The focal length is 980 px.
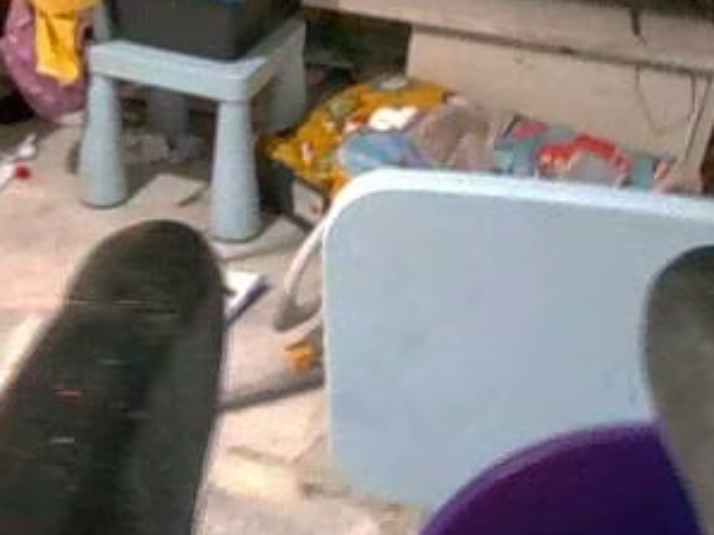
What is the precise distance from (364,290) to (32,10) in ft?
3.665

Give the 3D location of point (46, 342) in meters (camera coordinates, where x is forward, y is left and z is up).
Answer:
(0.079, 0.025, -0.006)

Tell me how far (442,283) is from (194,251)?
1.367 feet

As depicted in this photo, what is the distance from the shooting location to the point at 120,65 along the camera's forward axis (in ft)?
4.866

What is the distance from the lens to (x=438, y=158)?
133.7 centimetres

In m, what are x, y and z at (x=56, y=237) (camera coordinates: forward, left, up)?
(1.544, 0.478, 0.049)

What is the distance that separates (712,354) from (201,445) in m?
0.044

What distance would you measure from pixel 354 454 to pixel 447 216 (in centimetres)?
15.3

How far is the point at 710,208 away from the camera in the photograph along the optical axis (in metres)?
0.493

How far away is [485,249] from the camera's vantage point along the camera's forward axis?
50.2 cm

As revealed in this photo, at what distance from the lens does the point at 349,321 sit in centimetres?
52.4

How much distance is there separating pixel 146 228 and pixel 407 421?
45.5cm

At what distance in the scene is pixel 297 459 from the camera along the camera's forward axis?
120.0 centimetres

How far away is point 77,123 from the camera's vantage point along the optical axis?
1.841m

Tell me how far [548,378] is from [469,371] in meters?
0.043

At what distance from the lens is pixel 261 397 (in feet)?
4.207

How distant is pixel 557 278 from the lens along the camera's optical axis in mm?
505

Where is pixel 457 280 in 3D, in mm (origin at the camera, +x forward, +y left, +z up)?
(511, -53, -6)
